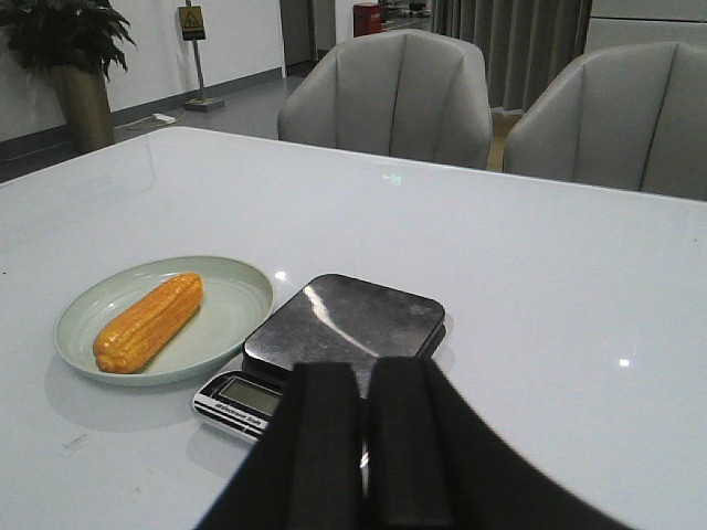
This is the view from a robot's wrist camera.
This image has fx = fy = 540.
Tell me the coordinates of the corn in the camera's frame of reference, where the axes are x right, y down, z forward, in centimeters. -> -18.0, 7.1, 45.5
